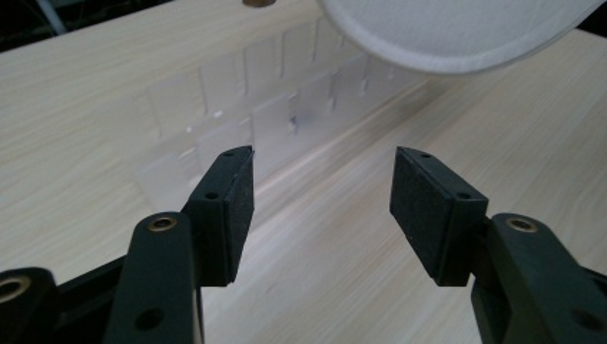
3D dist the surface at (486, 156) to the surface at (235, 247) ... 246 mm.
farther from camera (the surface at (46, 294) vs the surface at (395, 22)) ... The surface at (395, 22).
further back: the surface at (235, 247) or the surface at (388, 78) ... The surface at (388, 78).
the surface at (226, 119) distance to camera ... 271 mm.
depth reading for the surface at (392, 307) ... 184 mm.
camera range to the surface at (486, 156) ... 257 mm.
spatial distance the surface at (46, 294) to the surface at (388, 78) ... 280 mm.
